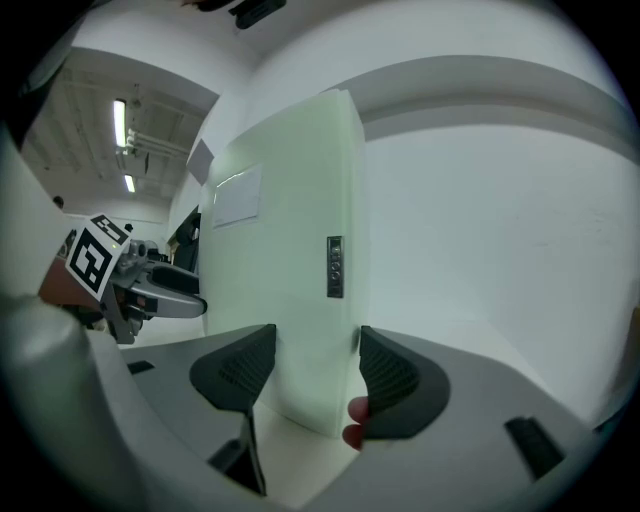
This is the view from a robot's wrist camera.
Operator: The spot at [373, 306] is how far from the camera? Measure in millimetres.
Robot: 418 millimetres
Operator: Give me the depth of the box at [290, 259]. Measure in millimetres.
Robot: 102 millimetres
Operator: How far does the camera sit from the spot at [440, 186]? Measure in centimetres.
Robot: 32.7 centimetres
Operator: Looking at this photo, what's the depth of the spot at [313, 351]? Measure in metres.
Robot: 0.090 metres
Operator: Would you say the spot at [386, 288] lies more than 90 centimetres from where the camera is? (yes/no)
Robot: no
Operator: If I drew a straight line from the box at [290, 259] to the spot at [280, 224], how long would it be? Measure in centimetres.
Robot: 2.7 centimetres
